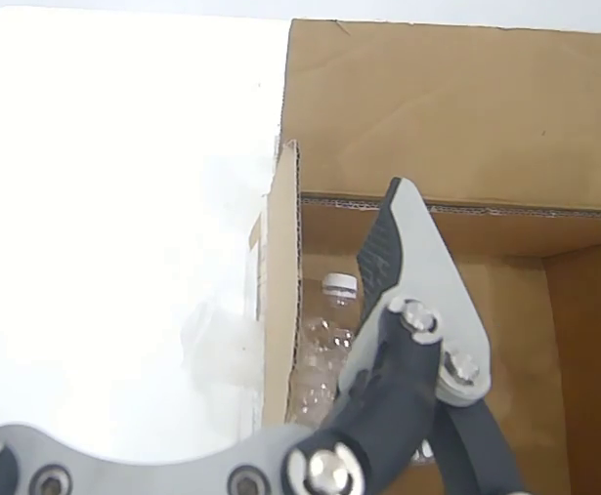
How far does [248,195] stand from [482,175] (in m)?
0.227

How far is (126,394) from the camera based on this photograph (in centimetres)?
44.7

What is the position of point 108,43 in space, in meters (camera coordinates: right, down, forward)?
(-0.219, -0.241, 0.499)

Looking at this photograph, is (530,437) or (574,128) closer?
(574,128)

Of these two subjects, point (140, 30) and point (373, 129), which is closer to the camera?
point (373, 129)

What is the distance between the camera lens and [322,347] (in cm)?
48.9

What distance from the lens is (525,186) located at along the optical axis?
369 millimetres

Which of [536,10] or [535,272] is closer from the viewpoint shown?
[535,272]

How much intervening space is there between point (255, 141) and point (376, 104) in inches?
8.42

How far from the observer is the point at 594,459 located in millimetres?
488

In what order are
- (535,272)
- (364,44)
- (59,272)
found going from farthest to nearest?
(535,272) → (59,272) → (364,44)

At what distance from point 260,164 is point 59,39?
289mm

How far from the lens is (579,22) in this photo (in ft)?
4.768

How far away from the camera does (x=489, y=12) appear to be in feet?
4.586

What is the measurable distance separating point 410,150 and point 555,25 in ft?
4.516

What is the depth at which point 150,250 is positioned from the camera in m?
0.473

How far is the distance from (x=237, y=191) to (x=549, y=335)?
0.326 m

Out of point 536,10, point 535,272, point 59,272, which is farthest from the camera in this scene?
point 536,10

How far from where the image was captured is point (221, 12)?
1216 millimetres

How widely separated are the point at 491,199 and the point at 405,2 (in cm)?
118.7

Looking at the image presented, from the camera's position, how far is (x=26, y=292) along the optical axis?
1.432 feet

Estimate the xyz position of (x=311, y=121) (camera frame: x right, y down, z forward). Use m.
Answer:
(0.009, -0.085, 0.326)

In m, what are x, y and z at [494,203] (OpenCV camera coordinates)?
(0.131, -0.032, 0.371)
